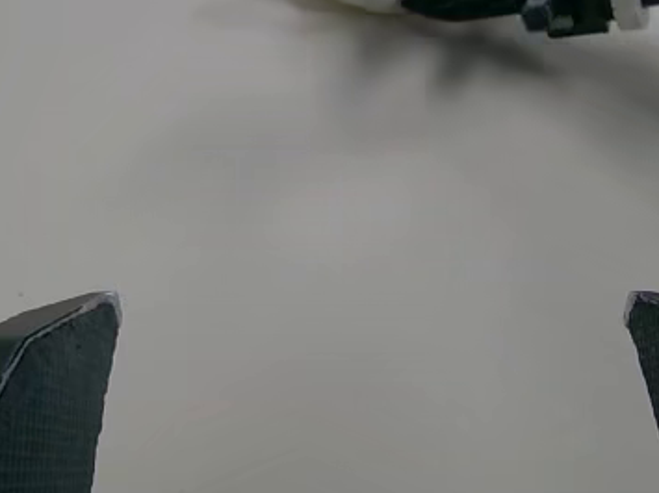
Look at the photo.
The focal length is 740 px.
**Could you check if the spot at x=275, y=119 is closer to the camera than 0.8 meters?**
yes

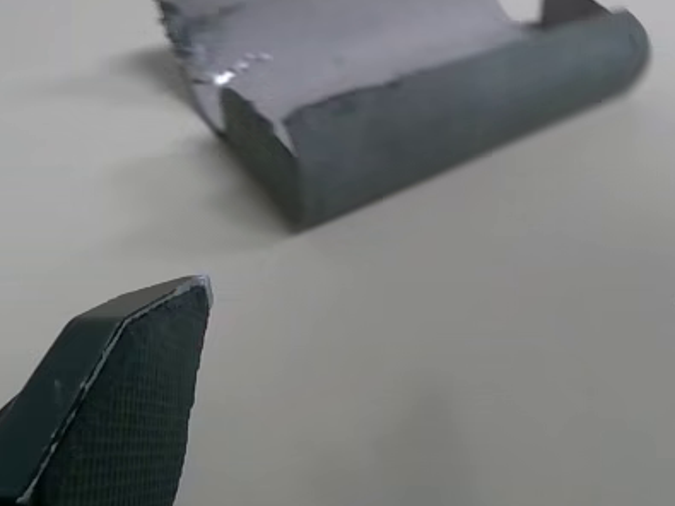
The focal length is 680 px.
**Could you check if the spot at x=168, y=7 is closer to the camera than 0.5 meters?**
yes

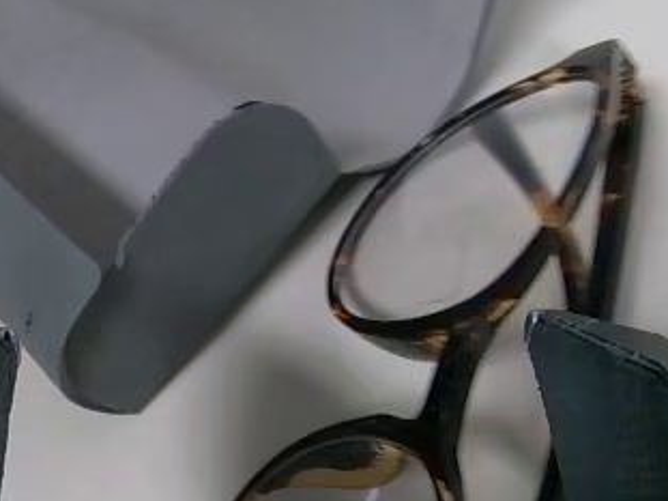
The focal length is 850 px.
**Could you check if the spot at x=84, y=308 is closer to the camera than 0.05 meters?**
no

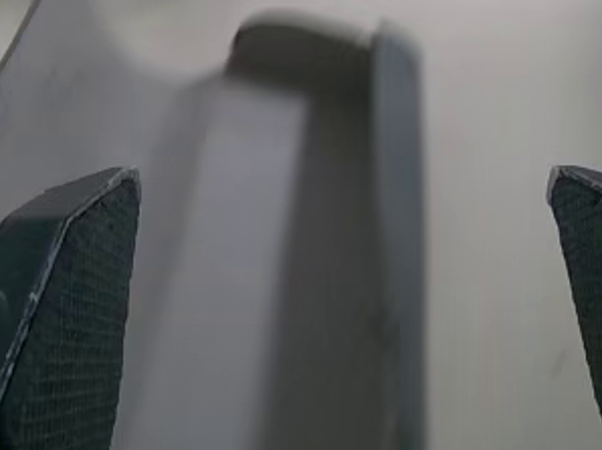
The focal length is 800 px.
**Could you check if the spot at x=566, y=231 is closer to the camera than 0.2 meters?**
yes

